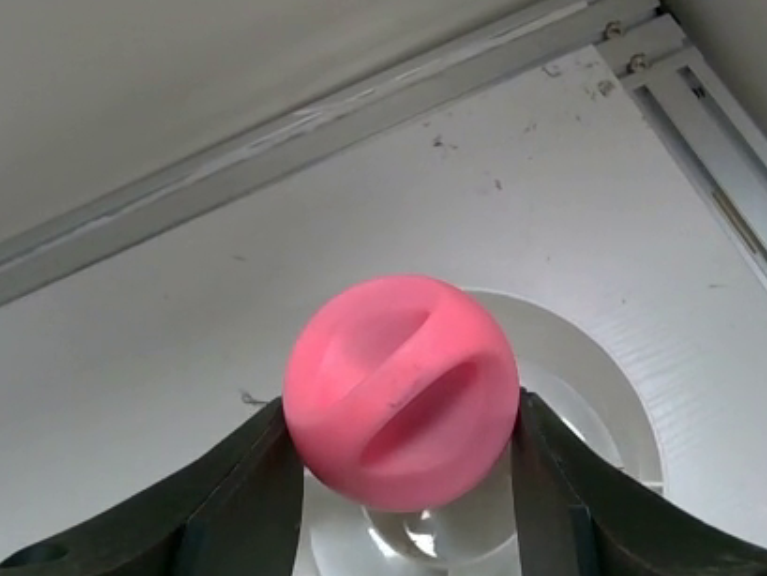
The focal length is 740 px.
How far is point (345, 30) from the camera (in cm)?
41.4
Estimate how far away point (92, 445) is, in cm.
38.0
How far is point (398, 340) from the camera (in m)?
0.13
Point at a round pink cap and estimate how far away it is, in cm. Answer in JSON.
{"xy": [400, 394], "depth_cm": 12.5}
